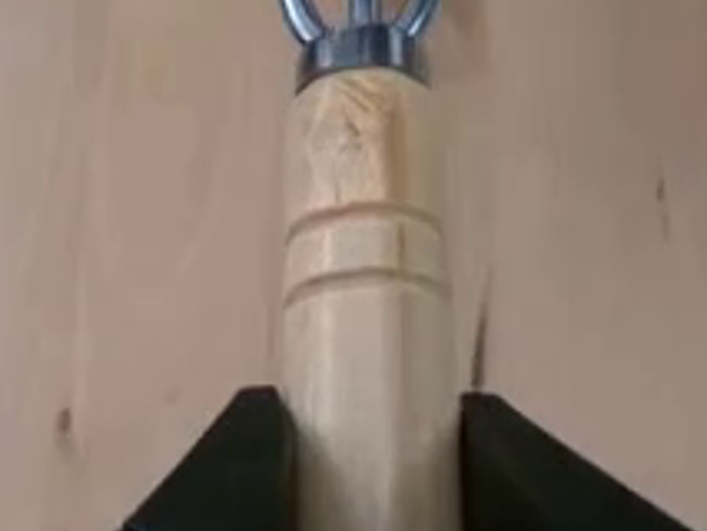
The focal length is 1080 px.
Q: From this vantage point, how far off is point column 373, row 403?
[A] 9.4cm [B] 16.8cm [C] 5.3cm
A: [A] 9.4cm
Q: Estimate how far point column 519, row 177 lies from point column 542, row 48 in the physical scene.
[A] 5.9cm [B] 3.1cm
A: [B] 3.1cm
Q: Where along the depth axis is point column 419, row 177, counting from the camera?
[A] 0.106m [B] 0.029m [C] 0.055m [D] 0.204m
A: [A] 0.106m
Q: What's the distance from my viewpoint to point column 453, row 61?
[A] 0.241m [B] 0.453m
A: [A] 0.241m
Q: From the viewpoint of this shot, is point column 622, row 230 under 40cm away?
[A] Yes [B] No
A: [A] Yes
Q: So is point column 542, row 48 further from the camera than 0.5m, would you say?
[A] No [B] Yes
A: [A] No
